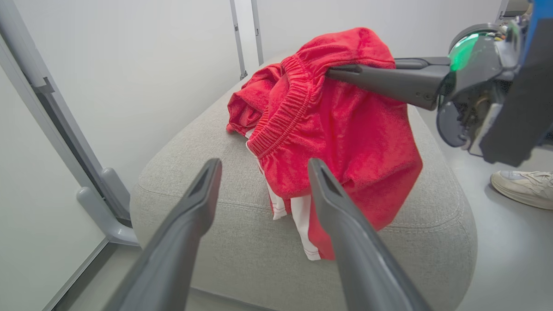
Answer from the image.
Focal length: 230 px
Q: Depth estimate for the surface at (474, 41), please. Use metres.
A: 0.129m
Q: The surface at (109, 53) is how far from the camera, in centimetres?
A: 57.7cm
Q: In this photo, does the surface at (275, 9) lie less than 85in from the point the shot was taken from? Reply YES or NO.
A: YES
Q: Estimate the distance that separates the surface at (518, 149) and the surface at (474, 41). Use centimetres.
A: 6.9cm
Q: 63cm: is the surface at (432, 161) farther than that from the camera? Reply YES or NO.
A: NO
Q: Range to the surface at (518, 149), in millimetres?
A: 106mm
